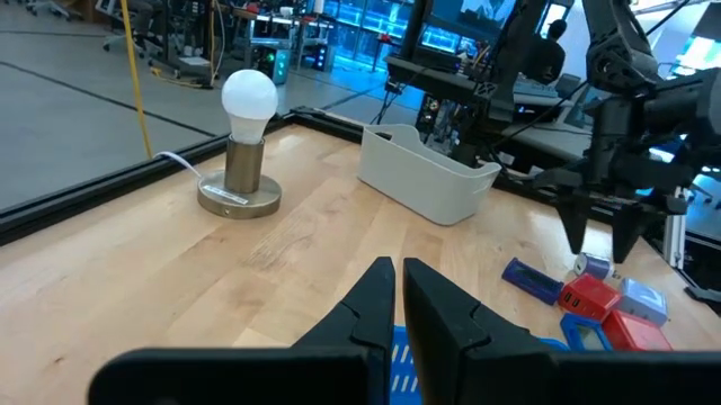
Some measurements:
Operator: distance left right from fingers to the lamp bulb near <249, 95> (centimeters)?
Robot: Left: 12.9 centimeters.
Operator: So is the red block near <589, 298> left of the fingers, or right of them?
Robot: Right.
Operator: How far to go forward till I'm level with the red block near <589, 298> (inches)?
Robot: 9.1 inches.
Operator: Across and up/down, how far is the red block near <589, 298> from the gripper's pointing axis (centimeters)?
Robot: Right: 22.9 centimeters, down: 16.7 centimeters.
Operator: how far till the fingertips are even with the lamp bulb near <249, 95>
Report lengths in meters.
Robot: 0.298 meters.
